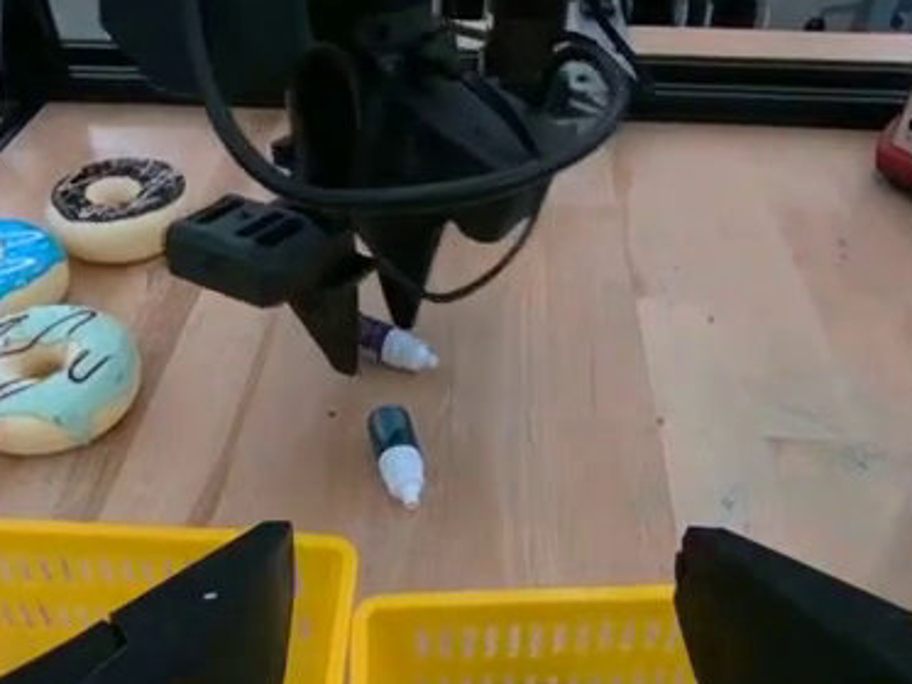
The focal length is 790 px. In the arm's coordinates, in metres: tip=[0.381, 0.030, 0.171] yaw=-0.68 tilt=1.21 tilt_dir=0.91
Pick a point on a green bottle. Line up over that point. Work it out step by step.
Green bottle: at (394, 450)
Where the gripper would land: below the image
Offset right in the image ≈ -0.019 m
Offset up in the image ≈ 0.166 m
Image right, in the arm's axes = (cos(yaw), sin(yaw)) = (cos(-0.68), sin(-0.68)) = (0.778, -0.629)
Image up, in the arm's axes = (-sin(yaw), cos(yaw)) = (0.629, 0.778)
Move = offset right × image right + offset up × image up = -0.019 × (0.778, -0.629) + 0.166 × (0.629, 0.778) = (0.090, 0.141) m
Goal = tip + move = (0.381, 0.030) + (0.090, 0.141) = (0.471, 0.171) m
Length of the move = √(0.090² + 0.141²) = 0.167 m
Lined up before moving (within 0.02 m)? 0.167 ≥ 0.02, so no
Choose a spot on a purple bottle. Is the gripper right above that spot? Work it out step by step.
Purple bottle: at (402, 352)
Where the gripper would land: below the image
Offset right in the image ≈ -0.017 m
Offset up in the image ≈ 0.237 m
Image right, in the arm's axes = (cos(yaw), sin(yaw)) = (cos(-0.68), sin(-0.68)) = (0.778, -0.629)
Image up, in the arm's axes = (-sin(yaw), cos(yaw)) = (0.629, 0.778)
Move = offset right × image right + offset up × image up = -0.017 × (0.778, -0.629) + 0.237 × (0.629, 0.778) = (0.136, 0.195) m
Goal = tip + move = (0.381, 0.030) + (0.136, 0.195) = (0.517, 0.225) m
Length of the move = √(0.136² + 0.195²) = 0.238 m
Lined up (within 0.02 m)? 0.238 ≥ 0.02, so no
